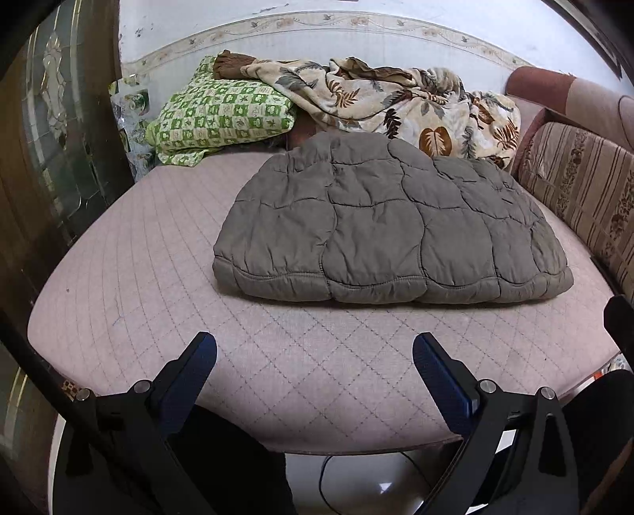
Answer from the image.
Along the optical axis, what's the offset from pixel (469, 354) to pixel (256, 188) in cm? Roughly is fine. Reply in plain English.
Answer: Close to 11 cm.
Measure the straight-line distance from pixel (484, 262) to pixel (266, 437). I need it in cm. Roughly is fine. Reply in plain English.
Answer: About 28 cm.
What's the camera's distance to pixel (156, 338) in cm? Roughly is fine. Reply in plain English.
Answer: Close to 23 cm.
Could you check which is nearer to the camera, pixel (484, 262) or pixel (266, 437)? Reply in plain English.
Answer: Looks like pixel (266, 437).
